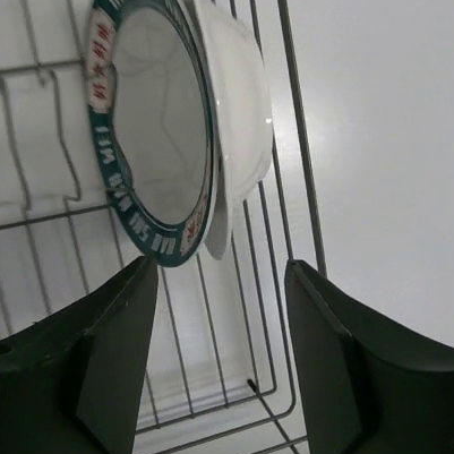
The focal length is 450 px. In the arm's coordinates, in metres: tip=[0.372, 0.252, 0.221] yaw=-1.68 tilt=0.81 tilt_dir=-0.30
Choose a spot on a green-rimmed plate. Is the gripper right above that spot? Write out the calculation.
Green-rimmed plate: at (154, 118)
Spot straight below the gripper: (180, 227)
Offset right in the image ≈ -0.012 m
Offset up in the image ≈ 0.067 m
Image right, in the arm's axes = (cos(yaw), sin(yaw)) = (cos(-1.68), sin(-1.68)) = (-0.109, -0.994)
Image up, in the arm's axes = (-sin(yaw), cos(yaw)) = (0.994, -0.109)
Move = offset right * image right + offset up * image up = -0.012 * (-0.109, -0.994) + 0.067 * (0.994, -0.109) = (0.068, 0.005) m
Target = tip + move = (0.372, 0.252) + (0.068, 0.005) = (0.440, 0.257) m
Distance to move = sqrt(0.068^2 + 0.005^2) = 0.068 m
Lined up (within 0.02 m)? 0.068 >= 0.02, so no
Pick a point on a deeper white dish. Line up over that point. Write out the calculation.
Deeper white dish: at (239, 84)
Spot straight below the gripper: (180, 227)
Offset right in the image ≈ 0.025 m
Offset up in the image ≈ 0.074 m
Image right, in the arm's axes = (cos(yaw), sin(yaw)) = (cos(-1.68), sin(-1.68)) = (-0.109, -0.994)
Image up, in the arm's axes = (-sin(yaw), cos(yaw)) = (0.994, -0.109)
Move = offset right * image right + offset up * image up = 0.025 * (-0.109, -0.994) + 0.074 * (0.994, -0.109) = (0.071, -0.033) m
Target = tip + move = (0.372, 0.252) + (0.071, -0.033) = (0.443, 0.219) m
Distance to move = sqrt(0.071^2 + (-0.033)^2) = 0.078 m
Already lined up (within 0.02 m)? 0.078 >= 0.02, so no
